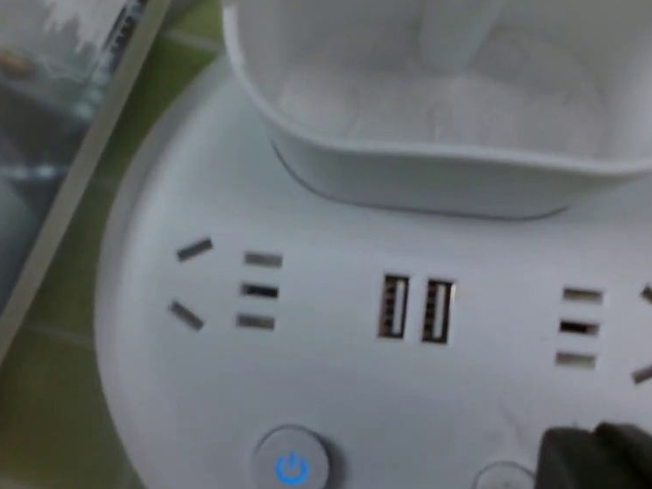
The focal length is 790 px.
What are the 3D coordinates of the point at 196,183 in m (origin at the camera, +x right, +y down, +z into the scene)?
(-0.026, -0.012, 0.160)

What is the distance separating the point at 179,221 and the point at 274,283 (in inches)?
0.91

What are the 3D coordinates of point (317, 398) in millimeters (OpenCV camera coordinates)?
(-2, 31, 156)

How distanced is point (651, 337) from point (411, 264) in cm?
4.8

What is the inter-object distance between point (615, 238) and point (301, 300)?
62 millimetres

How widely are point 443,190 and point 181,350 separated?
2.41 inches

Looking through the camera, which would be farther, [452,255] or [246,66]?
[452,255]

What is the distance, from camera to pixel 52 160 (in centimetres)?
15.4

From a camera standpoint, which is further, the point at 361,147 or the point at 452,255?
the point at 452,255

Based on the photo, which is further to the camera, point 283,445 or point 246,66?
point 283,445

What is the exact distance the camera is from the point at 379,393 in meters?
0.155

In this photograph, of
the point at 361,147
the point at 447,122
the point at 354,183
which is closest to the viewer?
the point at 361,147

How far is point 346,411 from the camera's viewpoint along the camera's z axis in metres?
0.156

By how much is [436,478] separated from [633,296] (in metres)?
0.052

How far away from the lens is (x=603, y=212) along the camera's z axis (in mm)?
156

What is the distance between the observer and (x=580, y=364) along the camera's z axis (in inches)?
6.09

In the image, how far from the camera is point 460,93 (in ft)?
0.528

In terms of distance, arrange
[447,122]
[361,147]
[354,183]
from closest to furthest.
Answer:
1. [361,147]
2. [354,183]
3. [447,122]

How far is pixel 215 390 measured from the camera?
0.157 metres

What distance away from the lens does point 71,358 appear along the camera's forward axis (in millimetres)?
190

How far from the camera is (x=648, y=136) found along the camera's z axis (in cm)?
13.7

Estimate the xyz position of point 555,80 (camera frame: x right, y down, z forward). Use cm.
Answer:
(4.5, -3.2, 16.0)

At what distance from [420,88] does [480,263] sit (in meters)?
0.037
